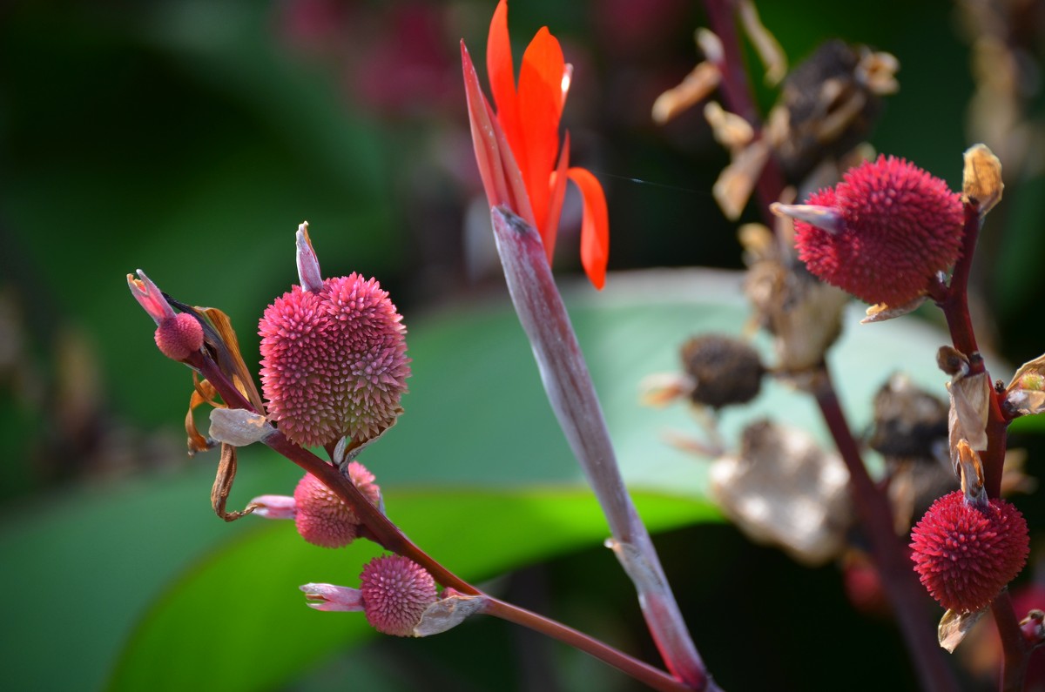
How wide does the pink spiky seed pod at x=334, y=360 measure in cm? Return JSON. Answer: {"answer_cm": 2.2}
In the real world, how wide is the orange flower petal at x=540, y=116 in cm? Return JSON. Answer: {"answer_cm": 0.6}
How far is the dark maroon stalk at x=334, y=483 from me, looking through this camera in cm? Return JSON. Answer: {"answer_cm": 25.7}
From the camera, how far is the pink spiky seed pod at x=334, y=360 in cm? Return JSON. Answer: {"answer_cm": 25.5}
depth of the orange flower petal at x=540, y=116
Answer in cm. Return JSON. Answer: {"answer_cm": 27.2}
